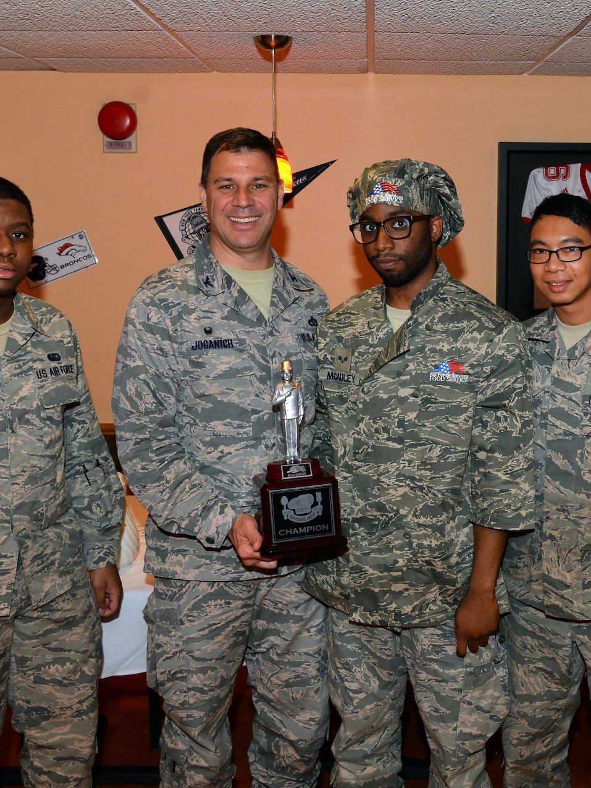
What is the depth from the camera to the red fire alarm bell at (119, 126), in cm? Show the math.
Edge pixels: (117, 101), (117, 153)
Actual size across the line of sight: about 27.3 cm
Apparent size = 153 - 101 = 52 px
Focal length: about 790 px
Distance = focal length * actual size / apparent size = 790 * 27.3 / 52 = 414.8 cm
